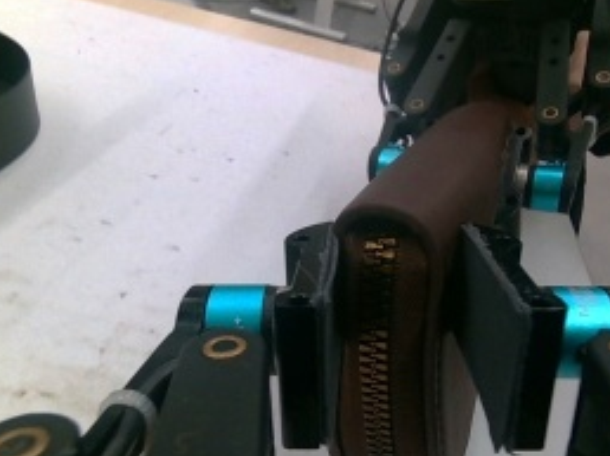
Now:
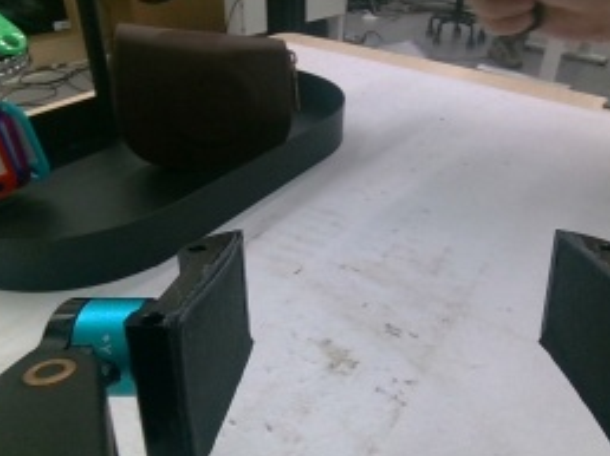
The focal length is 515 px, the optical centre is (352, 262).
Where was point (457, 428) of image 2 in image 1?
out of view
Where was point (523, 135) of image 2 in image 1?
[303, 111]
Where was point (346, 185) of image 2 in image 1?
[41, 213]
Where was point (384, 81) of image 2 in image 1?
[112, 34]
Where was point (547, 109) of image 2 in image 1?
[327, 74]
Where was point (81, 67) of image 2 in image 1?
out of view
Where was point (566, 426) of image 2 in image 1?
out of view
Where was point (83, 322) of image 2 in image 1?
on the gripper
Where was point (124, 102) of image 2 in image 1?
out of view
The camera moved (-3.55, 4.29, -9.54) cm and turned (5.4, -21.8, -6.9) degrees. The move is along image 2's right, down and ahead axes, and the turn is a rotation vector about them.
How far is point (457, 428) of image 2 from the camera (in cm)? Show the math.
Same point in image 1: out of view, so can't triangulate
Depth ≈ 19.6 cm
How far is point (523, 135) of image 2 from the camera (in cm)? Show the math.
Same point in image 1: (303, 111)
Lens distortion: small
Without the rotation = (303, 111) rotated by (-5.4, 21.8, 6.9) degrees = (518, 165)
Disparity in y = 165 − 135 = 30 px
Pixels from centre = 165 − 262 = -97 px
Depth = (focal length × move down − pixels from centre × move ahead) ÷ disparity = (515 × 4.29 − (-97) × (-9.54)) ÷ 30 = (2209.35 − 925.38) ÷ 30 = 1283.97 ÷ 30 = 42.8 cm
